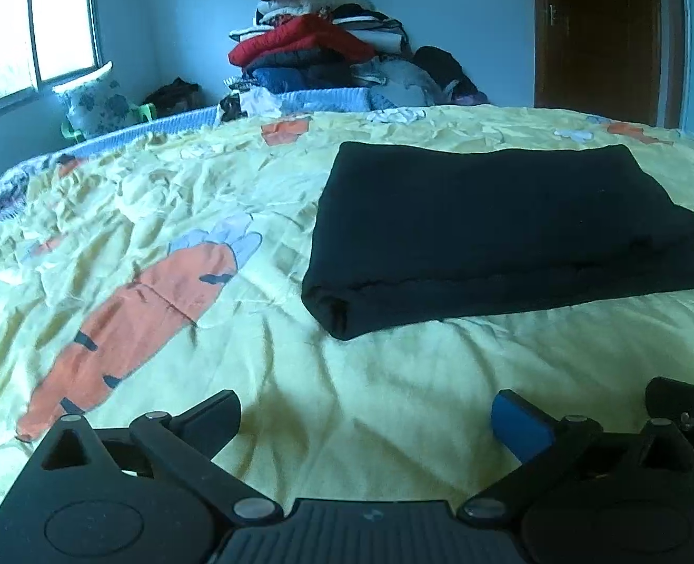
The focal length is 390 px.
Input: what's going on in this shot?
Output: A gripper with two open fingers is over a yellow patterned bed sheet with a black piece of cloth ahead, and a pile of fabrics sits by a blue wall behind.
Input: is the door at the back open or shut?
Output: Shut
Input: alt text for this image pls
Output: A gripper facing a folded dark garment on a yellow carrot-print sheet.
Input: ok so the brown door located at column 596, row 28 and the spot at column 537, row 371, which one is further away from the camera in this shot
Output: brown door located at column 596, row 28
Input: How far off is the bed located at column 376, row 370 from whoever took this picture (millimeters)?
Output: 160
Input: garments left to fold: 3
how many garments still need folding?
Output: There are 3 garments left to fold.
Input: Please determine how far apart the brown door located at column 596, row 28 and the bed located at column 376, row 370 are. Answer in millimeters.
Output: 2686
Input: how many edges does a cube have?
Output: A cube has 12 edges.
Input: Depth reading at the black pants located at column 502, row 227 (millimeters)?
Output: 206
